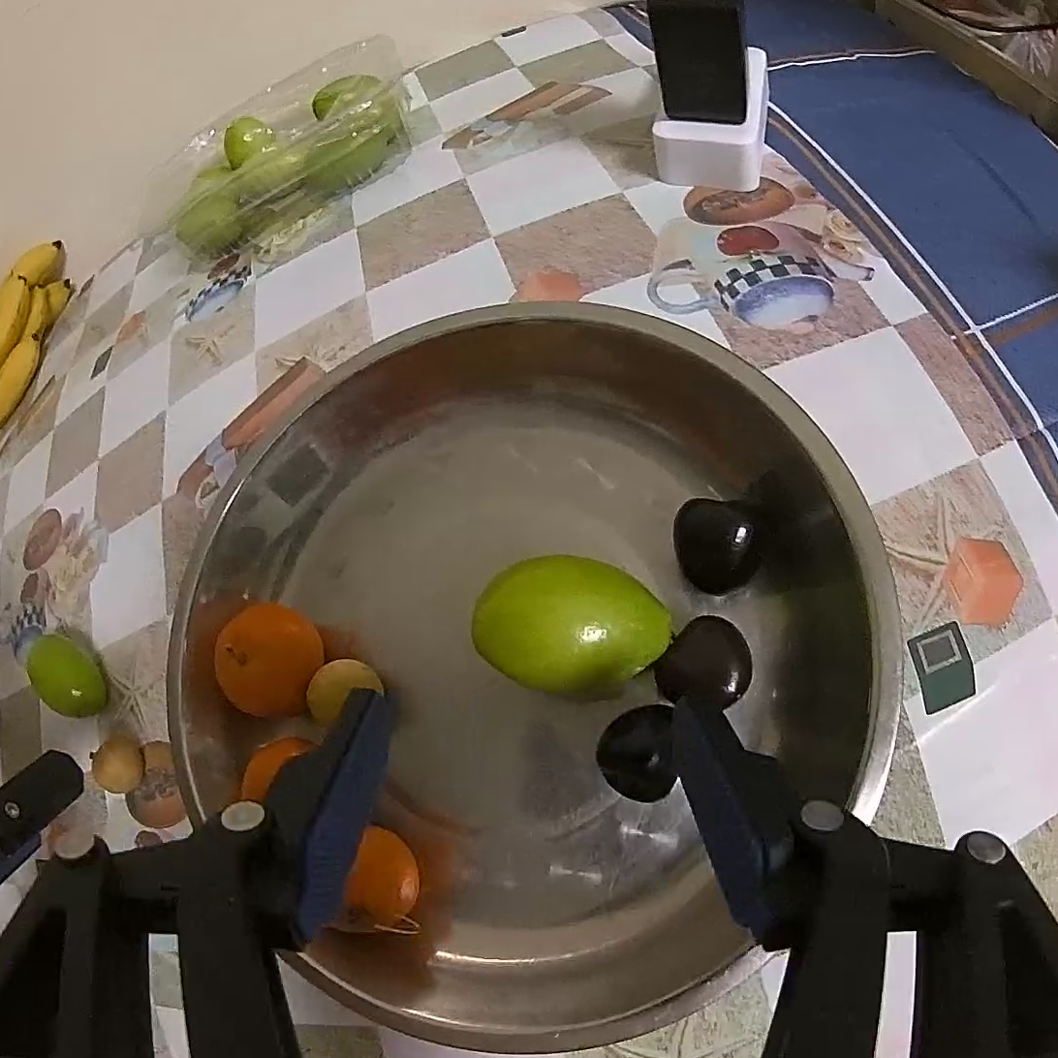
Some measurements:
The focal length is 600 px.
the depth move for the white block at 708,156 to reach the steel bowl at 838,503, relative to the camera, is closer
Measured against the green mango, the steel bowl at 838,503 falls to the right in the image.
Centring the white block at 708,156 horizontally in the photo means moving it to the left.
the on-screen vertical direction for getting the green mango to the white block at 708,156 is up
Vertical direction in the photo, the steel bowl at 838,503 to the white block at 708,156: up.
